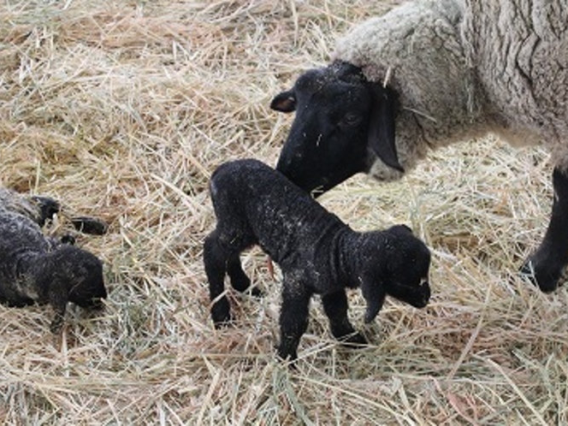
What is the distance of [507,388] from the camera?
373cm

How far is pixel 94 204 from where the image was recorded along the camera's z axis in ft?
17.1

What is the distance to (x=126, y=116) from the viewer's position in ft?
19.3

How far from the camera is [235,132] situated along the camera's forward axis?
19.0 ft

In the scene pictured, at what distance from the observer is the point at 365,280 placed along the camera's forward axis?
3.48 m

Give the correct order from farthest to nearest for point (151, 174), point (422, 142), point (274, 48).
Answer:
1. point (274, 48)
2. point (151, 174)
3. point (422, 142)

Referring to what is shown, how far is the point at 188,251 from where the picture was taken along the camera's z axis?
4.79 meters

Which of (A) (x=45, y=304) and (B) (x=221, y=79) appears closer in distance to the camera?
(A) (x=45, y=304)

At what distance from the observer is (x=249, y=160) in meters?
4.00

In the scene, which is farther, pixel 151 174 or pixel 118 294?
pixel 151 174

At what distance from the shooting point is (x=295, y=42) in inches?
262

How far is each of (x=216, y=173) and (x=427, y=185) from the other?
1.60 meters

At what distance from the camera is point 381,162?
4105 mm

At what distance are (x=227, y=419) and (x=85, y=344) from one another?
0.86 meters

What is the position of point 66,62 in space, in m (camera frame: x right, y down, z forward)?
(-1.41, -0.97, 6.40)

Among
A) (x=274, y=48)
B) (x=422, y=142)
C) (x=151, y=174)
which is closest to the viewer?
(x=422, y=142)

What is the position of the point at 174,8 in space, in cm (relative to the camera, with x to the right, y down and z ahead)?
(-77, -144, 700)

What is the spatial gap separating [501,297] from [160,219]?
1.76 m

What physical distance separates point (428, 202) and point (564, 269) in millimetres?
829

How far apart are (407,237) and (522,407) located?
0.80m

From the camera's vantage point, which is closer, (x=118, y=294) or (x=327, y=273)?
(x=327, y=273)

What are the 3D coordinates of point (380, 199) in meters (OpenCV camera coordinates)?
(0.50, -0.07, 5.12)

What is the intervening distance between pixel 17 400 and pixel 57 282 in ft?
1.88
